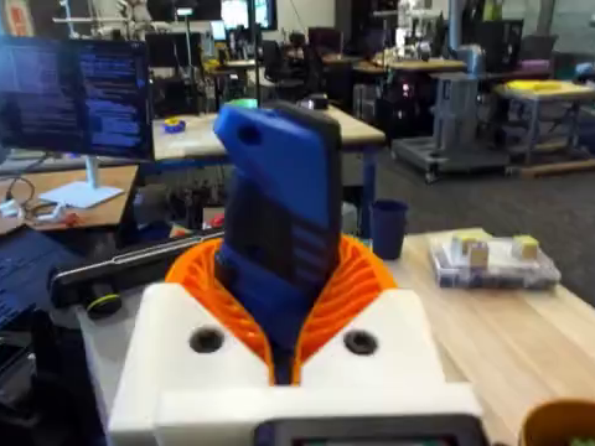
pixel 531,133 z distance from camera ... 408 centimeters
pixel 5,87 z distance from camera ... 134 centimeters
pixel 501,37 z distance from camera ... 445 centimeters
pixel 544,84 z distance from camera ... 431 centimeters
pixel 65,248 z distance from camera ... 90 centimeters
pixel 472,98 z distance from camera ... 423 centimeters
